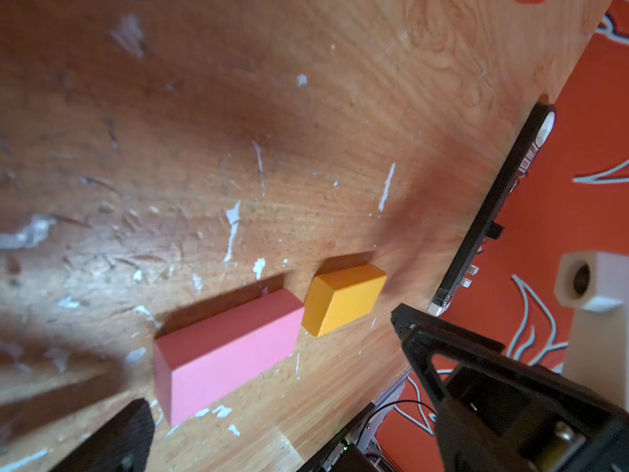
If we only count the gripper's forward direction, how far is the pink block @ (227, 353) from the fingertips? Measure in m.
0.014
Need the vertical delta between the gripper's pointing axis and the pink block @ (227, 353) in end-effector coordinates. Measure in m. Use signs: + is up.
0.011
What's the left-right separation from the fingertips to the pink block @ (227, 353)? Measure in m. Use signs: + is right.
-0.023
